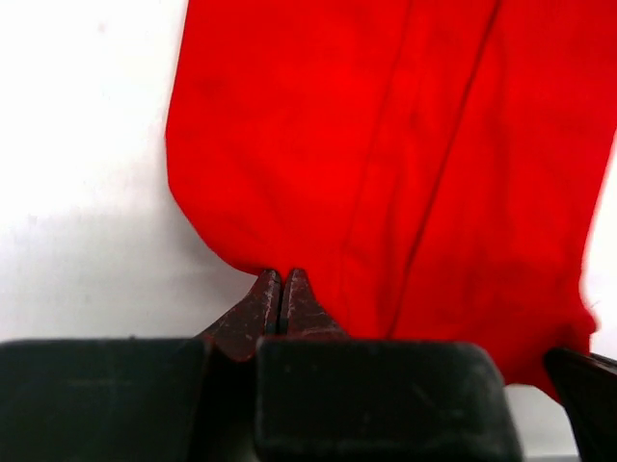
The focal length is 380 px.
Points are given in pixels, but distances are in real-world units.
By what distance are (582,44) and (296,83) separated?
0.548 ft

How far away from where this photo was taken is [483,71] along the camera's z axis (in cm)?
20.6

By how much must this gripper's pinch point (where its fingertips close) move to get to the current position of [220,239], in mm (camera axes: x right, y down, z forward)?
(-33, -15, 32)

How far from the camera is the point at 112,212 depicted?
0.611 feet

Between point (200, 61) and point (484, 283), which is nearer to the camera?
point (200, 61)

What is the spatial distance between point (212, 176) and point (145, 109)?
47 mm

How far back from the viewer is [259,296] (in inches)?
4.34

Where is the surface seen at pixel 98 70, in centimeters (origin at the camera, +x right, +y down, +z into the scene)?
(-9.7, -7.8, 17.9)

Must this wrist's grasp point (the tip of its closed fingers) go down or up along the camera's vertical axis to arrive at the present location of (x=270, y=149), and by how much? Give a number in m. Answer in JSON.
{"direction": "up", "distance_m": 0.059}

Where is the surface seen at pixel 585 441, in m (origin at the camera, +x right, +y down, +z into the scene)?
(0.127, 0.092, 0.167)

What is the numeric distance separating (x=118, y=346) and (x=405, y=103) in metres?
0.20

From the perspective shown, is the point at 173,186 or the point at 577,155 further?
the point at 577,155

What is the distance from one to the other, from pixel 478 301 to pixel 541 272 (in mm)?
39

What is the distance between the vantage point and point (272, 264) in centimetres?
18.5

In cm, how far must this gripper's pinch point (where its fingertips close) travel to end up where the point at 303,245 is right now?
4.7

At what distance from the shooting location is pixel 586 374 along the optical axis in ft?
0.55

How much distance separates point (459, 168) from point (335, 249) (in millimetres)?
83

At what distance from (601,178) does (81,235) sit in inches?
11.39

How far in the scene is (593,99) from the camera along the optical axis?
8.49 inches

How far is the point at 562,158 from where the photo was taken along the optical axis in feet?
0.71

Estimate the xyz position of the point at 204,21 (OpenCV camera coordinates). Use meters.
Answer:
(-0.047, -0.104, 0.182)

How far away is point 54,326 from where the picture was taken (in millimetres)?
187

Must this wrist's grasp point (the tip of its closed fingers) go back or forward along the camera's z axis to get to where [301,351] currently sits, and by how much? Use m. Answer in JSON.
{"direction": "back", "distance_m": 0.115}

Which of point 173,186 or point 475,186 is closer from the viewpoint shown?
point 173,186

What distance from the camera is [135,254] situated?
19.0 centimetres
